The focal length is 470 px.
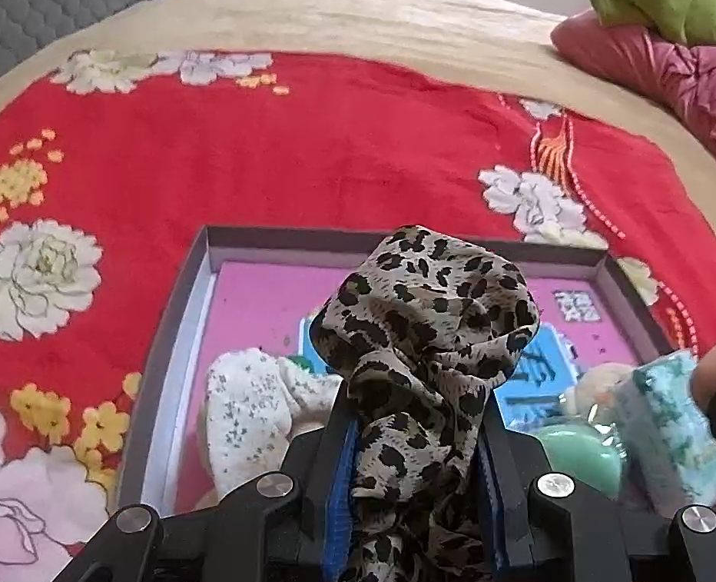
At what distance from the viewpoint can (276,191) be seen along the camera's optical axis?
37.4 cm

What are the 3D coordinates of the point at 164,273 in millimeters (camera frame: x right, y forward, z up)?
(-128, 295, 11)

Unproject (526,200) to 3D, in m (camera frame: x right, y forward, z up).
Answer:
(0.154, 0.412, 0.084)

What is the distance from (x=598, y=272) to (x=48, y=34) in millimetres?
912

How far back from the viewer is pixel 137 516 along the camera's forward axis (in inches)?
2.85

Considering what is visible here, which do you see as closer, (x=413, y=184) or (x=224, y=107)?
(x=413, y=184)

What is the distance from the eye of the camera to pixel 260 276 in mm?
310

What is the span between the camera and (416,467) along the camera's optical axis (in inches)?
3.64

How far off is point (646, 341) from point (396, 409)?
0.853 feet

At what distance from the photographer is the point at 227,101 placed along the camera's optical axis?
458mm

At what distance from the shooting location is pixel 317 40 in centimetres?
69.0

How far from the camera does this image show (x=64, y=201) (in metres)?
0.322

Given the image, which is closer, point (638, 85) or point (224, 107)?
point (224, 107)

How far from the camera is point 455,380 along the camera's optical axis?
0.100 meters

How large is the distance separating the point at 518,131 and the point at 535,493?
0.495 meters

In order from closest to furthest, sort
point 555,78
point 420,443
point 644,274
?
point 420,443 < point 644,274 < point 555,78

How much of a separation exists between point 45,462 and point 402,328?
0.209 metres

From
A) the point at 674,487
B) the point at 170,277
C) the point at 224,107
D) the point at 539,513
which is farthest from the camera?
the point at 224,107

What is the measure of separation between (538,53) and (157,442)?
3.367 ft

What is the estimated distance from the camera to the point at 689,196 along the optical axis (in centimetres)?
50.7

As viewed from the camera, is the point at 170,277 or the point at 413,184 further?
the point at 413,184

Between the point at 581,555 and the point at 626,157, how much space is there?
22.88 inches

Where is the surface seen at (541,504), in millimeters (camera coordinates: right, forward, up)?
(31, 72, -37)
